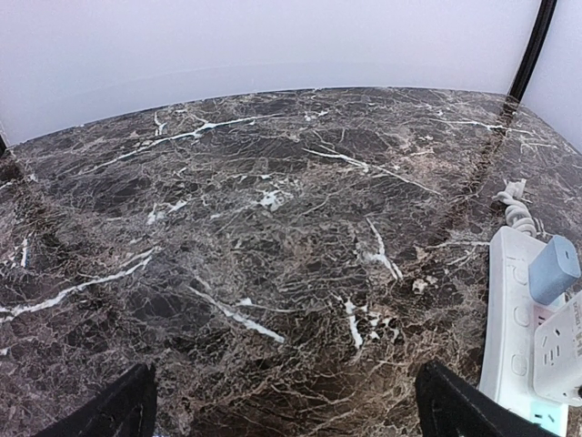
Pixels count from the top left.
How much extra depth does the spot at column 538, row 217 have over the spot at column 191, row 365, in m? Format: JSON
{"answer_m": 0.116}
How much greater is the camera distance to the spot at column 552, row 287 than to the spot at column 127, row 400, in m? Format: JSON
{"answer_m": 0.106}
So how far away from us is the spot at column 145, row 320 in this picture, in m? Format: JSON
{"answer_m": 0.213}
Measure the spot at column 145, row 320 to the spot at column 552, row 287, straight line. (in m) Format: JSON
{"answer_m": 0.321}
